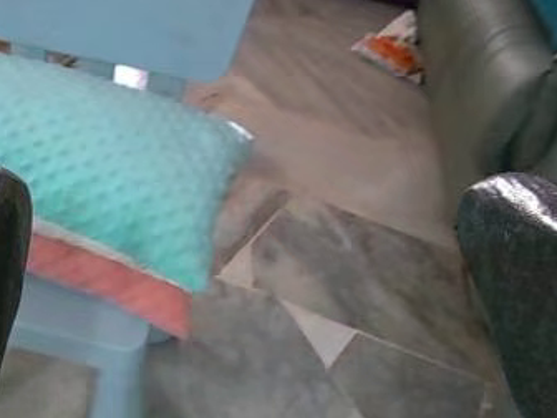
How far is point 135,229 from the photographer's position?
695mm

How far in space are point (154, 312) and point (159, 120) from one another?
0.719 feet

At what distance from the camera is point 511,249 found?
0.305 feet

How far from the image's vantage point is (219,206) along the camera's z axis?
752 millimetres

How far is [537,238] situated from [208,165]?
0.686 metres

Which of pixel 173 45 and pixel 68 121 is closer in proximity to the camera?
pixel 68 121

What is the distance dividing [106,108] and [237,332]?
578 mm

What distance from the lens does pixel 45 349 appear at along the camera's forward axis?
76.0 cm

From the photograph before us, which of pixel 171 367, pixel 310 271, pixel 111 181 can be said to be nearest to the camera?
pixel 111 181

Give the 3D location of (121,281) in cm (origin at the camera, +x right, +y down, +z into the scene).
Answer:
(-17.0, 7.7, 73.0)

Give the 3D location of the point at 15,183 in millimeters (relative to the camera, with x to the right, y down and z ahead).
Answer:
(-38, -4, 94)

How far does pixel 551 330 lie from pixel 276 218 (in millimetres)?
1391

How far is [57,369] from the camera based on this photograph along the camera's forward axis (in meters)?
1.066

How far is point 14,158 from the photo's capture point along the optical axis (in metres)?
0.692

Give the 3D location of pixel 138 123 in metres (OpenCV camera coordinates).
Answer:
(-0.161, -0.098, 0.762)

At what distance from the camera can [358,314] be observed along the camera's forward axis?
1323 millimetres

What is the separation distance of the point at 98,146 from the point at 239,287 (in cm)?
63.2

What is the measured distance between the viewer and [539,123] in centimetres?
113.8

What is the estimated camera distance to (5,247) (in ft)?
0.287

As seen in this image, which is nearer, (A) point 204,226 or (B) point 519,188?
(B) point 519,188

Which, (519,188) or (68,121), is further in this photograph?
(68,121)

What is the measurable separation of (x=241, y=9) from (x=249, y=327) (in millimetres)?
604

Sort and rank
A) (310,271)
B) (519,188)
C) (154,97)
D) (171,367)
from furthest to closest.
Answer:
1. (310,271)
2. (171,367)
3. (154,97)
4. (519,188)
